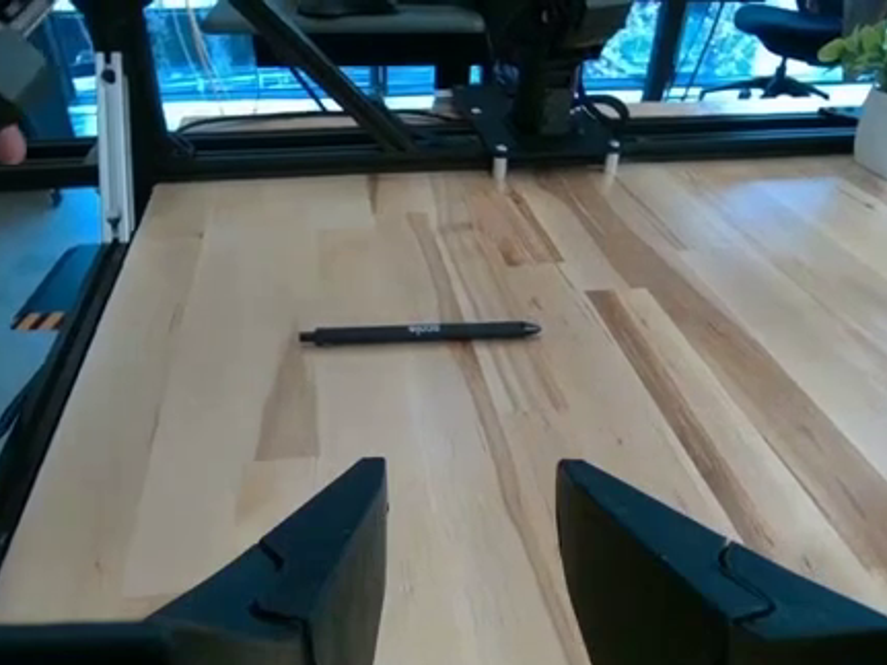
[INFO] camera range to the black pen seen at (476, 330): 41 centimetres
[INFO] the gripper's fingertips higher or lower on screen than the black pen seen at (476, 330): lower
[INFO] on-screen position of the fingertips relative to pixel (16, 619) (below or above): above
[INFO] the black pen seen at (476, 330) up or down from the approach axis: down
